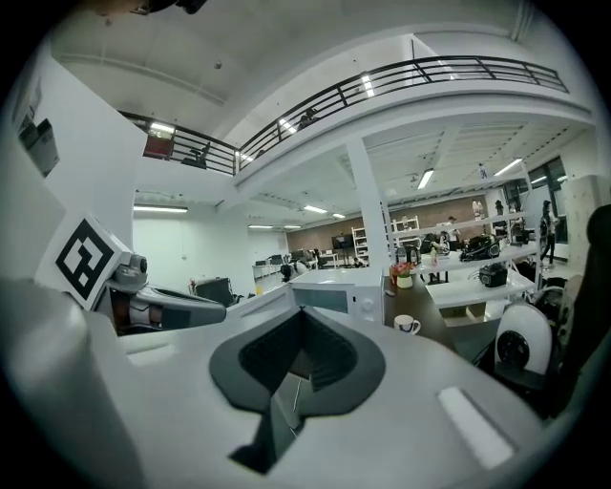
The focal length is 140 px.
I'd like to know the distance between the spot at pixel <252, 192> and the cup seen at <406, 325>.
2.75 m
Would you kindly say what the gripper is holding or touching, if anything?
The gripper doesn't appear to be holding anything.
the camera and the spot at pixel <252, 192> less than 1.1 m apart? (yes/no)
No
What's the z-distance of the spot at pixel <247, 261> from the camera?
4.02 m
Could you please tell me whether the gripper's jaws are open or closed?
The dark jaws look open in the middle, with a gap between them.
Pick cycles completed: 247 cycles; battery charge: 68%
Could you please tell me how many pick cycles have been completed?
247 cycles
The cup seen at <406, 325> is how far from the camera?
0.40 m
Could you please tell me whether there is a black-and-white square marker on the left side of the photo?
Yes, there is.
